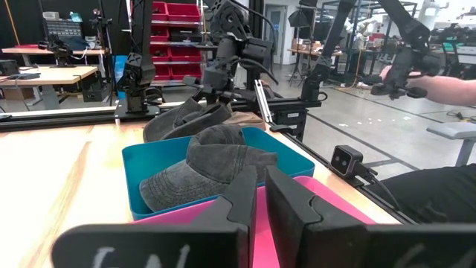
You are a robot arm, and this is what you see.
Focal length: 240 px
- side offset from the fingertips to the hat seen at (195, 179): 7.0 centimeters left.
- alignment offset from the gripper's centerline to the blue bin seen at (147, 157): 17.0 centimeters left, then 12.0 centimeters down.
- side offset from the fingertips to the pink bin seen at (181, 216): 7.1 centimeters left.
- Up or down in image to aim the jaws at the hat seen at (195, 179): Down.
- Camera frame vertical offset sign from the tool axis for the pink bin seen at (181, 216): Down.
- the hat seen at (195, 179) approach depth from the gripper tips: 18.8 centimeters.
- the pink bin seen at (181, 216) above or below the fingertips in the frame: Below.
